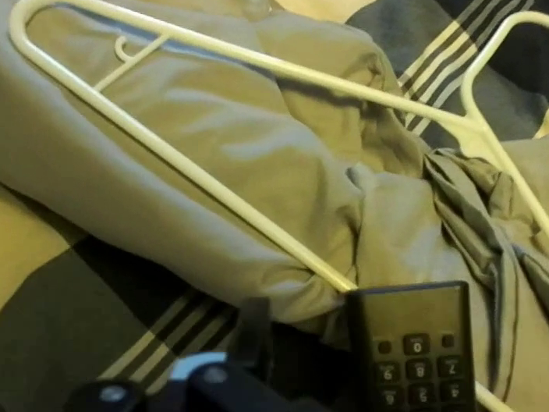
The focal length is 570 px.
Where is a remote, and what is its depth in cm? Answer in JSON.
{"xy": [409, 319], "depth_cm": 23.6}
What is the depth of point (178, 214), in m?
0.252
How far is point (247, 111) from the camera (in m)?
0.273
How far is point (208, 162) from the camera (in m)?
0.260
